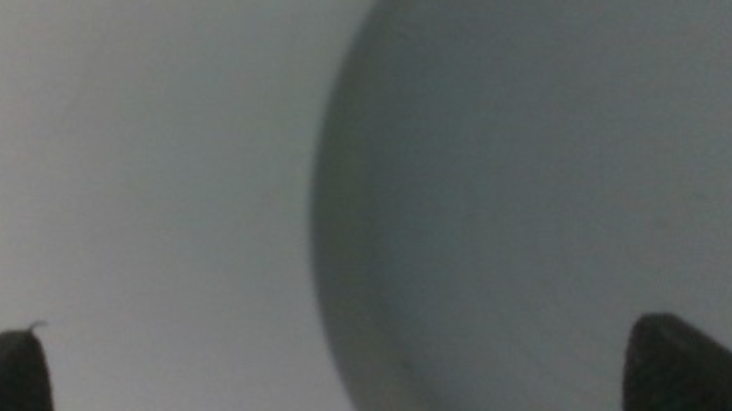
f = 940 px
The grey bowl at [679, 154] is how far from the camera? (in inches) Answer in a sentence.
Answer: It's about 9.3 inches away.
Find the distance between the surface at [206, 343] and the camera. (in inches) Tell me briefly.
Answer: About 9.1 inches.
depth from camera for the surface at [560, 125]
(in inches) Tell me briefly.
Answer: 9.2 inches, roughly.
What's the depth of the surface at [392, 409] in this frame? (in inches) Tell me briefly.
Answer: About 9.3 inches.
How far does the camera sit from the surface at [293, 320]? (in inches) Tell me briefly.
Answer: 9.2 inches from the camera.
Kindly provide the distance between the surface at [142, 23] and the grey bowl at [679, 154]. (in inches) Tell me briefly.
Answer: Estimated: 5.3 inches.
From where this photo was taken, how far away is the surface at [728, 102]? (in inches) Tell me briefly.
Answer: Depth: 9.3 inches.
